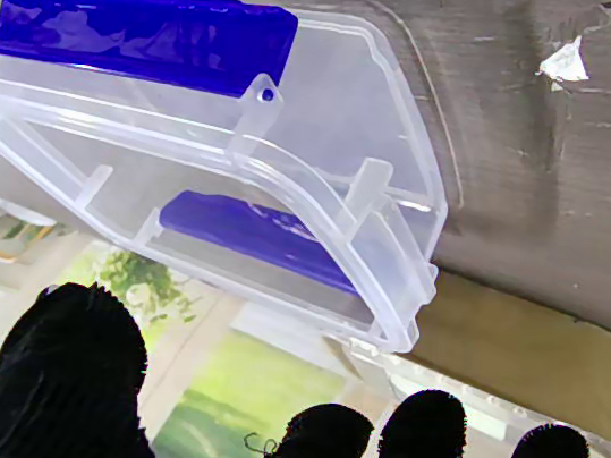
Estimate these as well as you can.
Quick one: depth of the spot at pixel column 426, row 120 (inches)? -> It's 8.8 inches away.
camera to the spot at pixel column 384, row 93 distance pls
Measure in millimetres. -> I'd estimate 214 millimetres.
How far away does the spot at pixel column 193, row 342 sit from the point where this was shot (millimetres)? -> I'd say 682 millimetres.
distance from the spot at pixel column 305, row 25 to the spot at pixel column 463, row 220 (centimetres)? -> About 11.6 centimetres, straight-line.
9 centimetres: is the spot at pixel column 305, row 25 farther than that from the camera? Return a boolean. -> true
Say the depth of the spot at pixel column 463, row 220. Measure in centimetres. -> It's about 27.5 centimetres away.
